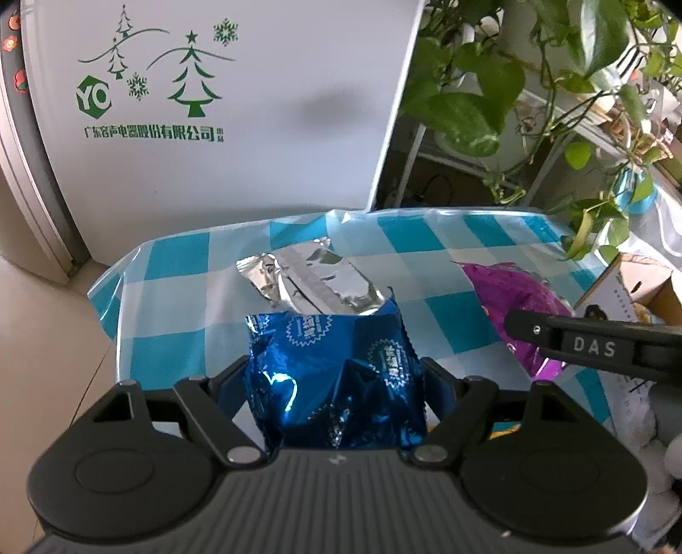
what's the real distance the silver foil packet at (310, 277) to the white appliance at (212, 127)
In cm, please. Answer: That's roughly 18.8 centimeters.
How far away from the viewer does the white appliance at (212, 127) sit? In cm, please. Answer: Around 26.2 centimeters.
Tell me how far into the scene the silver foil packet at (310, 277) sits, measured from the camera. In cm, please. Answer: It's about 20.7 centimeters away.
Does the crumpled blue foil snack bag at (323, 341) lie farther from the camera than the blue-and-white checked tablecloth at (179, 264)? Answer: no
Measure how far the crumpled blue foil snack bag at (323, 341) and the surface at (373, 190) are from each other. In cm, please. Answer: They're about 22.2 centimeters apart.
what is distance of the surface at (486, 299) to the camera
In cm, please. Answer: 20.0 centimeters.
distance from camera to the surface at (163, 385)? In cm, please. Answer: Estimated at 16.9 centimeters.
